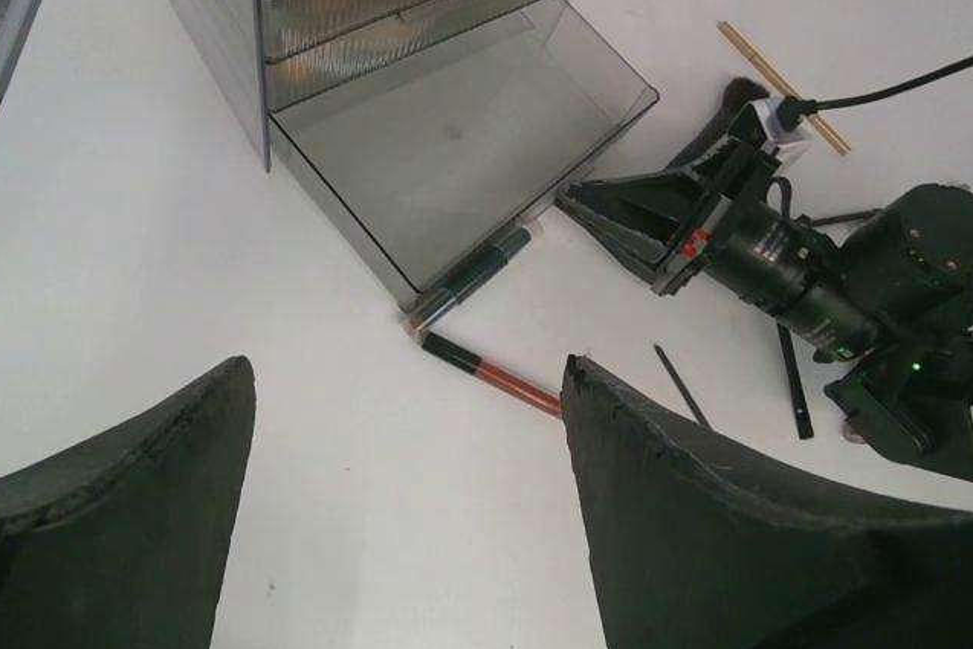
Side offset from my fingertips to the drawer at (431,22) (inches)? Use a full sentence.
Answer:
The lateral shift required before the jaws line up with the drawer at (431,22) is 0.5 inches right.
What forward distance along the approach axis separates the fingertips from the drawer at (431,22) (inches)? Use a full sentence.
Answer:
The remaining forward travel before the fingers are even with the drawer at (431,22) is 12.1 inches.
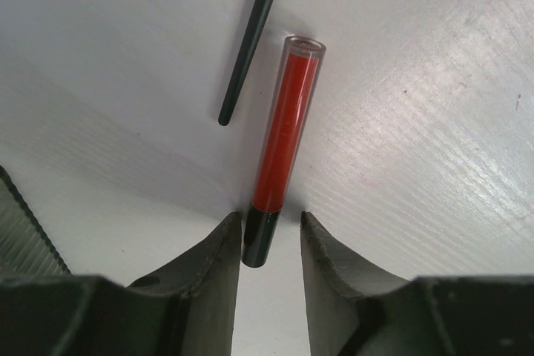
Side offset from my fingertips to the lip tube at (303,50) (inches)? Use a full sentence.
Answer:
The lateral shift required before the jaws line up with the lip tube is 0.4 inches right.
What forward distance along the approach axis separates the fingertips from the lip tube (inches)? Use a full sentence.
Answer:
The remaining forward travel before the fingers are even with the lip tube is 0.4 inches.
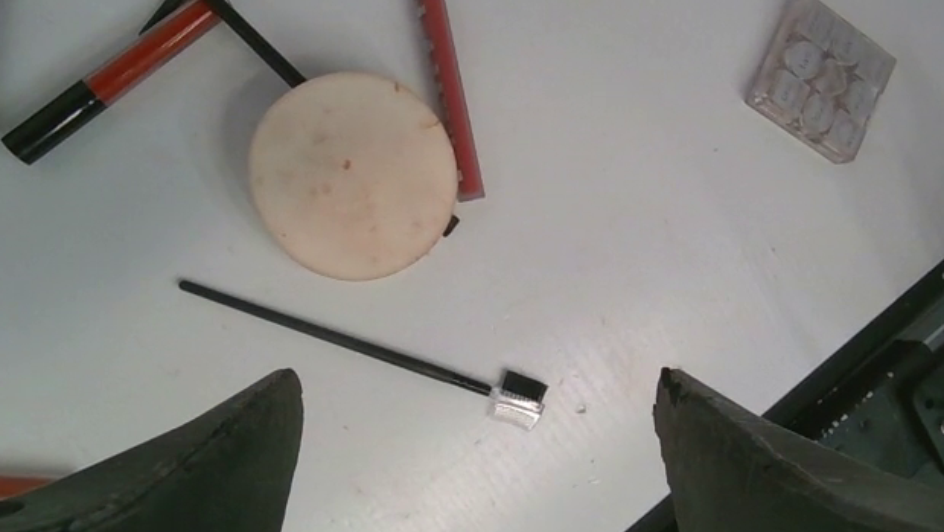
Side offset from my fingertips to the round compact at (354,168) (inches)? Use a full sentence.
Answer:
The lateral shift required before the jaws line up with the round compact at (354,168) is 2.1 inches left.
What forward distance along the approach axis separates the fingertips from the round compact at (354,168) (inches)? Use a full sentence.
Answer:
The remaining forward travel before the fingers are even with the round compact at (354,168) is 5.5 inches.
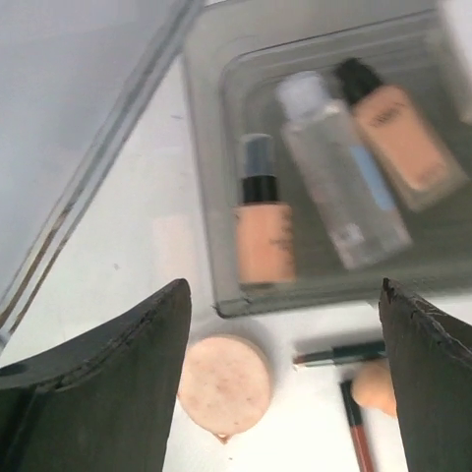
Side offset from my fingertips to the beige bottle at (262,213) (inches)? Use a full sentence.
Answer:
The lateral shift required before the jaws line up with the beige bottle at (262,213) is 0.6 inches left.
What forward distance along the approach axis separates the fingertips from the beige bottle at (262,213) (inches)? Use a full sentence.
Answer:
The remaining forward travel before the fingers are even with the beige bottle at (262,213) is 3.4 inches.
